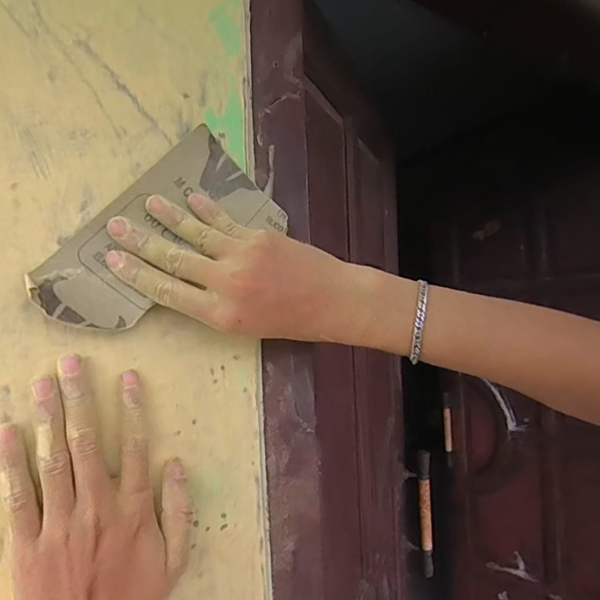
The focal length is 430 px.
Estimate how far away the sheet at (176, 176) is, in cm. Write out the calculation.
Endpoints: (54, 320), (236, 162)
Actual span ≈ 16.5 cm
Apparent span = √((236 - 54)² + (320 - 162)²) = 241 px
Depth = focal length × actual span / apparent span = 430 × 16.5 / 241 = 29.4 cm
